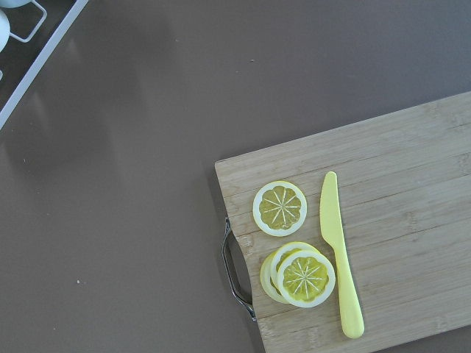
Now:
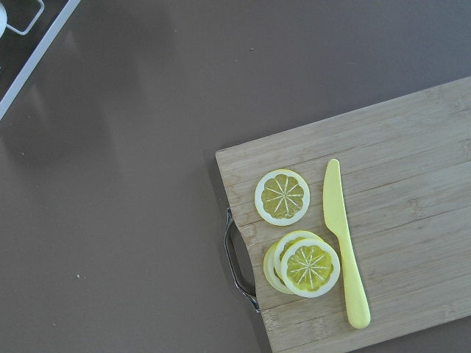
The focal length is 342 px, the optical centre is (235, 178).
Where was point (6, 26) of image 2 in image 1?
[10, 35]
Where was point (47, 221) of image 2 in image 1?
[48, 227]
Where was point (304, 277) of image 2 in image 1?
[300, 288]
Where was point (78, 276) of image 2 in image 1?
[78, 281]
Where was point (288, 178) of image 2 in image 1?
[285, 189]
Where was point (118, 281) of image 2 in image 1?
[117, 287]
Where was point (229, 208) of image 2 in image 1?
[227, 218]
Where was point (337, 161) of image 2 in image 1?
[334, 173]
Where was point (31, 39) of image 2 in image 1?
[32, 47]
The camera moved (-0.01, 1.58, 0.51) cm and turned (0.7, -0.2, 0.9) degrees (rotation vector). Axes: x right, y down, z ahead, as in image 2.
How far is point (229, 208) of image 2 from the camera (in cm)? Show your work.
Match in image 1: (227, 218)
Lens distortion: small
Without the rotation = (227, 218) rotated by (-0.7, 0.2, -0.9) degrees = (229, 222)
Disparity in y = 222 - 208 = 14 px
Pixels from centre = 222 - 178 = 44 px
Depth = (focal length * move down - pixels from centre * move ahead) / disparity = (342 * 1.58 - 44 * 0.51) / 14 = (540.36 - 22.44) / 14 = 517.92 / 14 = 37.0 cm
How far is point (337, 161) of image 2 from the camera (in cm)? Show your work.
Match in image 1: (334, 173)
Lens distortion: small
Without the rotation = (334, 173) rotated by (-0.7, 0.2, -0.9) degrees = (335, 176)
Disparity in y = 176 - 161 = 15 px
Pixels from centre = 176 - 178 = -2 px
Depth = (focal length * move down - pixels from centre * move ahead) / disparity = (342 * 1.58 - (-2) * 0.51) / 15 = (540.36 - (-1.02)) / 15 = 541.38 / 15 = 36.1 cm
